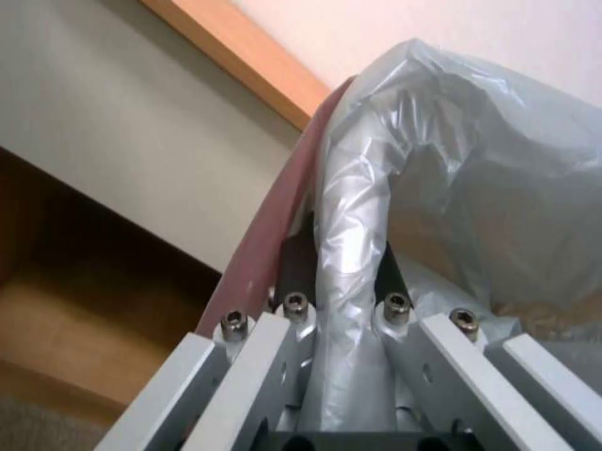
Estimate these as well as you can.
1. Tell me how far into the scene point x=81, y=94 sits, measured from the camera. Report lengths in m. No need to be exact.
That's 0.24 m.
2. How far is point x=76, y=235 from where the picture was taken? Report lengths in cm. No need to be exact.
The camera is 50 cm from point x=76, y=235.
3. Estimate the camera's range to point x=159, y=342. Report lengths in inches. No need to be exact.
Somewhere near 19 in.
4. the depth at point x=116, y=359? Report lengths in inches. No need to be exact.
Roughly 17 in from the viewpoint.
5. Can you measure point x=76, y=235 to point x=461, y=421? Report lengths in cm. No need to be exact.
Around 60 cm.
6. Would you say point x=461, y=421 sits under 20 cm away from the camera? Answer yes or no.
yes
